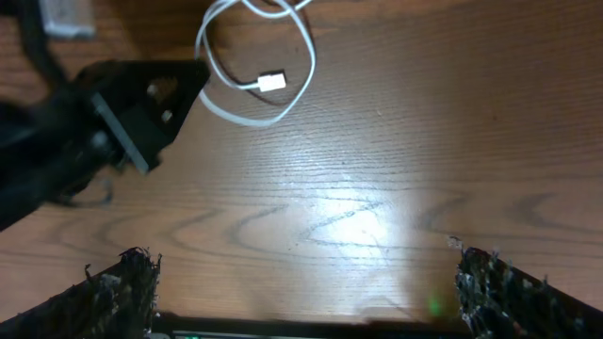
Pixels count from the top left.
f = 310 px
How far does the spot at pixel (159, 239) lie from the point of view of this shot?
425 mm
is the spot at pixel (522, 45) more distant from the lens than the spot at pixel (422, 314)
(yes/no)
no
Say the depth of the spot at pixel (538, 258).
331 mm
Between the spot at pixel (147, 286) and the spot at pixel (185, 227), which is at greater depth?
the spot at pixel (185, 227)
